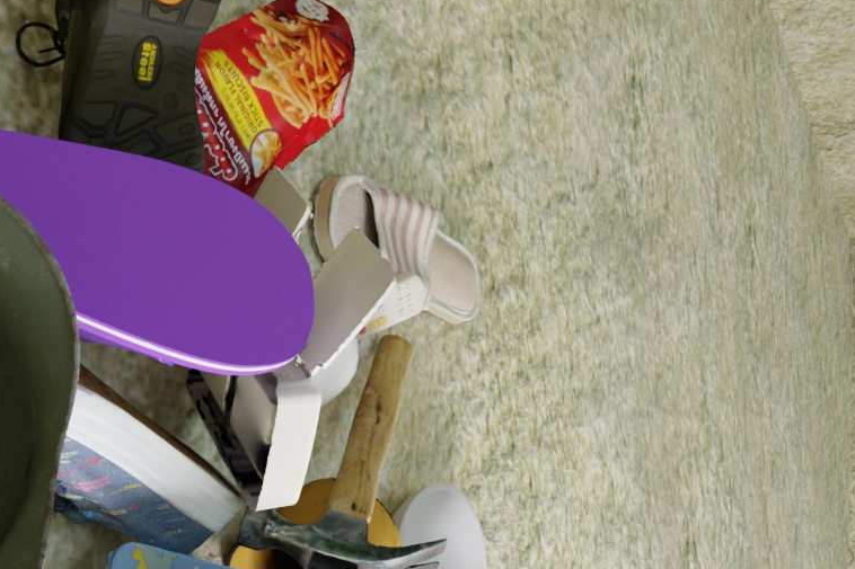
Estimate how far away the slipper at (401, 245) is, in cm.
96.6
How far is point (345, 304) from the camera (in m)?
0.63
